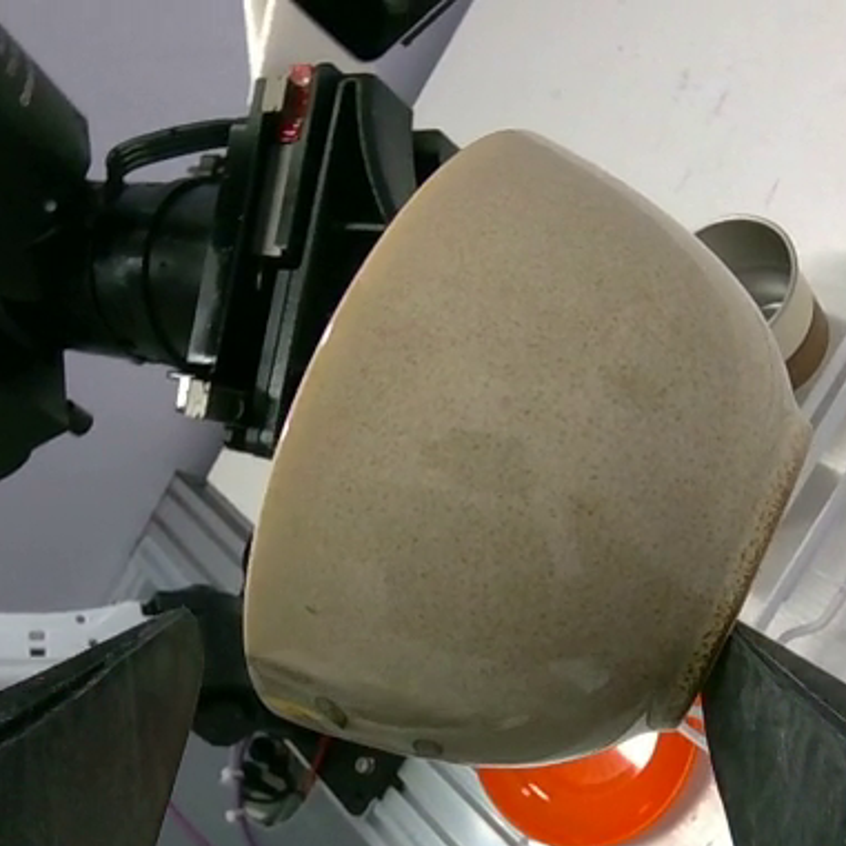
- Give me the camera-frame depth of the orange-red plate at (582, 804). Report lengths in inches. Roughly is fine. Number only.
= 19
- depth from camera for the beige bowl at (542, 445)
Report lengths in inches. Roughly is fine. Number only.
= 4
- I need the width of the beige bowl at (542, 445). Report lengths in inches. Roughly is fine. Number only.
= 3
